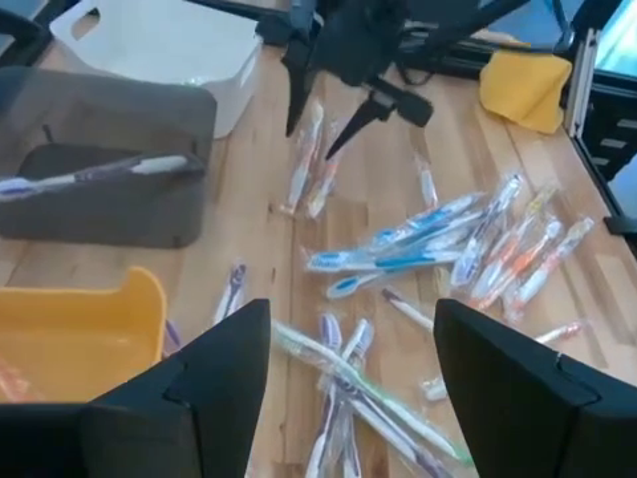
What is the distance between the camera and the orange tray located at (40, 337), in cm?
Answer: Around 31.4 centimeters.
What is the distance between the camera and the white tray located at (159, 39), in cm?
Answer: Around 52.4 centimeters.
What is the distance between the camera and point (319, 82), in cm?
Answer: Around 59.3 centimeters.
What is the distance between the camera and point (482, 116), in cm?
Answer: Around 61.3 centimeters.
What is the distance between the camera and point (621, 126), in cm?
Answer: Around 72.7 centimeters.
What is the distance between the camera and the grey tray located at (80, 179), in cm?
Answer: Around 35.7 centimeters.
